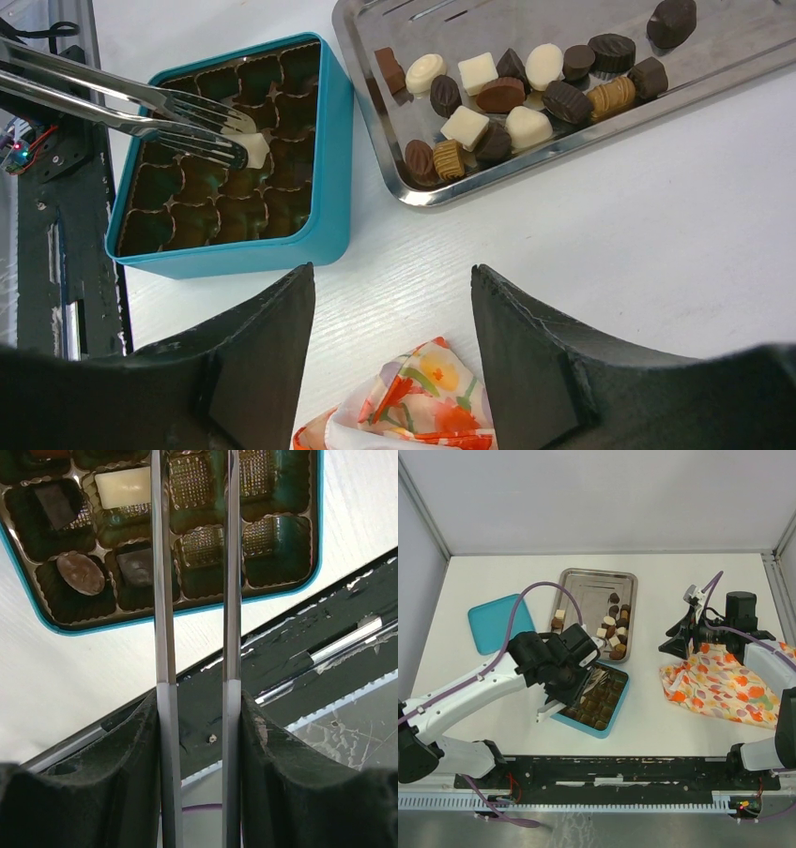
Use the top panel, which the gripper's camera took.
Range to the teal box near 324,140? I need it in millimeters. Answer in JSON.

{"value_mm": 293}

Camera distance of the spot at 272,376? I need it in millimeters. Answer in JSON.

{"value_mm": 97}

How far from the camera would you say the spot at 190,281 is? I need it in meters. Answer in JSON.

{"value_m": 0.353}

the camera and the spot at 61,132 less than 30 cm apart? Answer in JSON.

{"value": false}

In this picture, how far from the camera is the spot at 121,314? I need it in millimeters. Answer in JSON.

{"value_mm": 362}

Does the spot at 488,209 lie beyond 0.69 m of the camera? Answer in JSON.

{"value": false}

